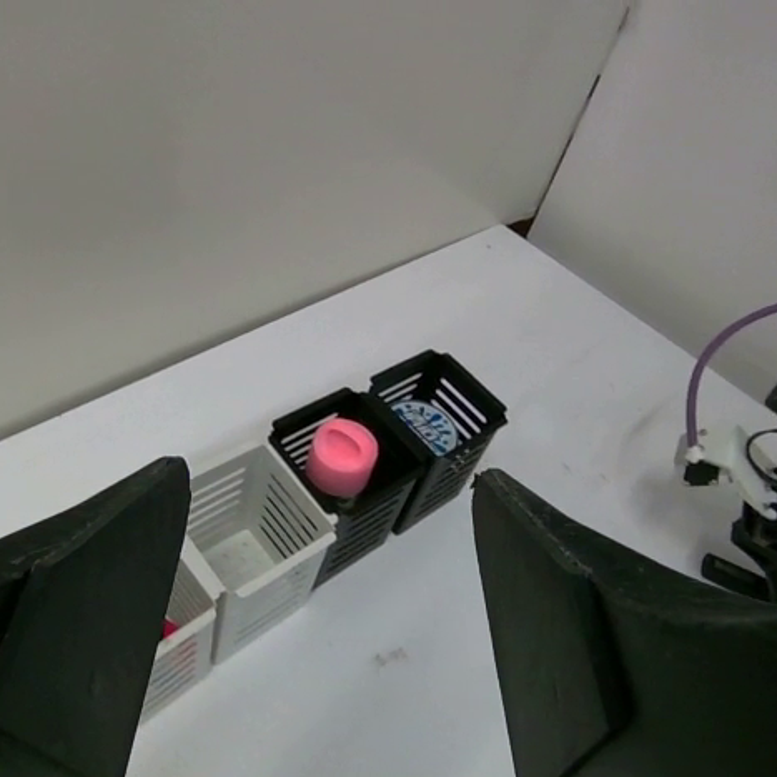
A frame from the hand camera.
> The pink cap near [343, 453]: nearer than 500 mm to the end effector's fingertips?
Yes
